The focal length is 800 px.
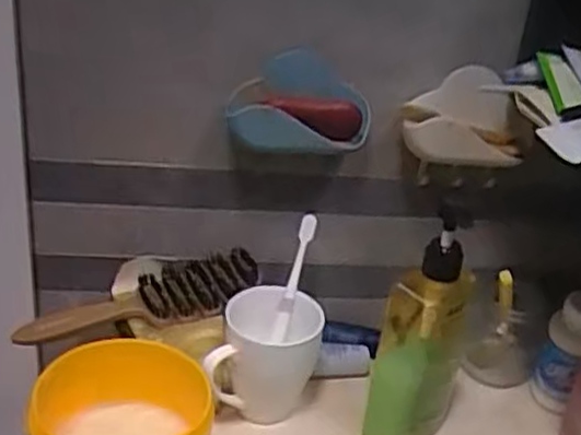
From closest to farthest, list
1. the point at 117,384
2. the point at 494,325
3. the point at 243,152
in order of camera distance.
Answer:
the point at 117,384 < the point at 243,152 < the point at 494,325

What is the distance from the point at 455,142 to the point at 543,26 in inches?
4.68

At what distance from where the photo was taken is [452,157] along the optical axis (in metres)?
0.708

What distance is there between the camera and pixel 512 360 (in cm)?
79.9

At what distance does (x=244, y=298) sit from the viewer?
0.699 meters

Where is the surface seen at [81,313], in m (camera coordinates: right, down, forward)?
(-0.175, 0.080, 0.679)

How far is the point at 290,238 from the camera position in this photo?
740 millimetres

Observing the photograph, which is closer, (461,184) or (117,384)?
(117,384)

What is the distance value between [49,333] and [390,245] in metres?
0.319

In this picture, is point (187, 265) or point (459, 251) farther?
point (187, 265)

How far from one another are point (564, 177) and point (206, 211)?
331 mm

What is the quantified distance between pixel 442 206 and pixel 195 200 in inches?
9.06

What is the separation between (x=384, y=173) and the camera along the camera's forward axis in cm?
73.3

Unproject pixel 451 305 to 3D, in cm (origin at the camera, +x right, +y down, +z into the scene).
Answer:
(12.8, 7.0, 63.4)

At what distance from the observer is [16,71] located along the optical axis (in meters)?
0.642

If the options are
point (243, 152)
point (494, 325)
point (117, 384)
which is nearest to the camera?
point (117, 384)

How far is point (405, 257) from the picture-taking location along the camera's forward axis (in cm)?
77.8

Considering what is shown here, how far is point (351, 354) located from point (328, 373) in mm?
29

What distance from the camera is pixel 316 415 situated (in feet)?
2.359

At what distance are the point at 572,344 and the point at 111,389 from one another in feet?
1.346

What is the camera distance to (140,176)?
69.8cm

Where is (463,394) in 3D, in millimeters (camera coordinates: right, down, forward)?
(165, 168, 758)

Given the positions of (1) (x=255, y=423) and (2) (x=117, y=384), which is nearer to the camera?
(2) (x=117, y=384)
